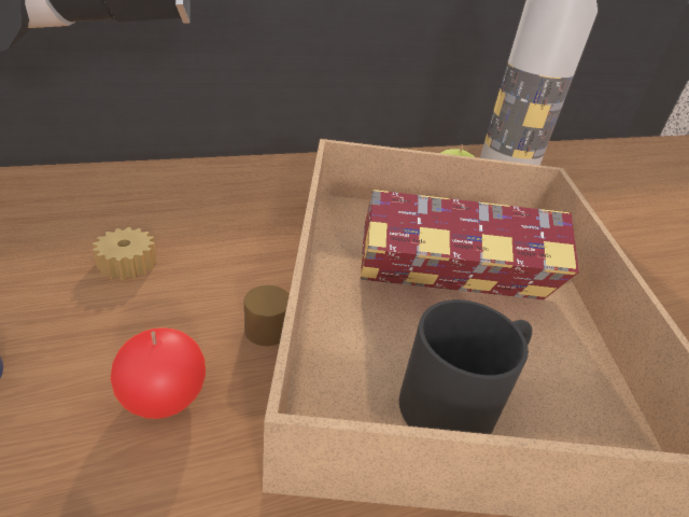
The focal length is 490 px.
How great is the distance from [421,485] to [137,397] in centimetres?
19.0

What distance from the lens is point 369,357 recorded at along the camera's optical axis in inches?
16.49

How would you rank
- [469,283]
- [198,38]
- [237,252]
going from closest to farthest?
[469,283] → [237,252] → [198,38]

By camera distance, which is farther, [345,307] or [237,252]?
[237,252]

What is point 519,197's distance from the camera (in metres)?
0.627

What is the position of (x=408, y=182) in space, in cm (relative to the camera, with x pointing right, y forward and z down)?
(8.0, 62.0, -9.5)

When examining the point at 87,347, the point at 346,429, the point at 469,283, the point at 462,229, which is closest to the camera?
the point at 346,429

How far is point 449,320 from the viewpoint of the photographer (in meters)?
0.376

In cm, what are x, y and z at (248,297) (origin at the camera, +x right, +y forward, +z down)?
(-8.1, 41.4, 3.3)

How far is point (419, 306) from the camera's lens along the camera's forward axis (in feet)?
1.571

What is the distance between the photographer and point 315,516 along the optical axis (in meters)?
0.310

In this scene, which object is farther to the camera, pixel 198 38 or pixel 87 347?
pixel 198 38

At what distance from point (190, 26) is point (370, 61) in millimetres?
337

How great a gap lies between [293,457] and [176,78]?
75.3 cm

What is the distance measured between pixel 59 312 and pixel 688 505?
486mm

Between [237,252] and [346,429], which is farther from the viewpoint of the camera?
[237,252]

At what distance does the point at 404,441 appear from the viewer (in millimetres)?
280

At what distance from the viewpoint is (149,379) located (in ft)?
1.048

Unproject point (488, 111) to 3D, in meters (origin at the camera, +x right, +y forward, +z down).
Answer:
(0.325, 1.118, -0.333)

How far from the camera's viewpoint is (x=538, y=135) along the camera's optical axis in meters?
0.688

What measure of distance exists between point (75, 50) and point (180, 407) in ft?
2.272

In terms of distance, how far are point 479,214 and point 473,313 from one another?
12.6cm

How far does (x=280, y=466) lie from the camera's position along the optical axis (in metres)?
0.300
